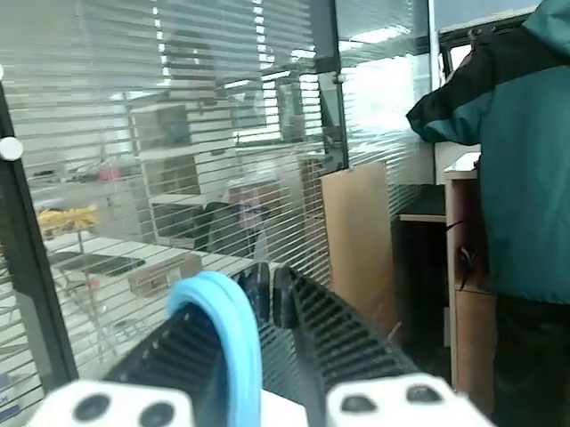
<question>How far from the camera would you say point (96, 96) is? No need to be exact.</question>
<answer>About 29 inches from the camera.</answer>
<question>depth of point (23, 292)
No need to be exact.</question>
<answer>It's roughly 26 inches from the lens.</answer>
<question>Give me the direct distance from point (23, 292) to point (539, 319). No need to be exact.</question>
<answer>Estimated: 42 inches.</answer>
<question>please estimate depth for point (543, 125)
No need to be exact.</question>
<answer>Its depth is about 32 inches.</answer>
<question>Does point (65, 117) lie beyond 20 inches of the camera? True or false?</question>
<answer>True.</answer>
